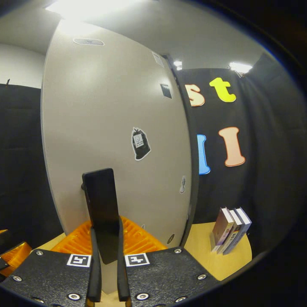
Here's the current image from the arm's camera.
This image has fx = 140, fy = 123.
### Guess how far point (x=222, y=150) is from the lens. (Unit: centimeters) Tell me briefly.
The distance from the camera to point (x=222, y=150) is 87.9 centimeters.

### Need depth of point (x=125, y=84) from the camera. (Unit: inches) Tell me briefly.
Point (x=125, y=84) sits 7.7 inches from the camera.

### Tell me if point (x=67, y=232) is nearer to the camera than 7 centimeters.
Nope.

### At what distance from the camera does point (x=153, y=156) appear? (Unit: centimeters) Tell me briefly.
Point (x=153, y=156) sits 24.6 centimeters from the camera.

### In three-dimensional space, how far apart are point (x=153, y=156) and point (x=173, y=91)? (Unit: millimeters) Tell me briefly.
The 3D distance between point (x=153, y=156) and point (x=173, y=91) comes to 247 millimeters.

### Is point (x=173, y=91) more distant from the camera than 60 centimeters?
Nope.

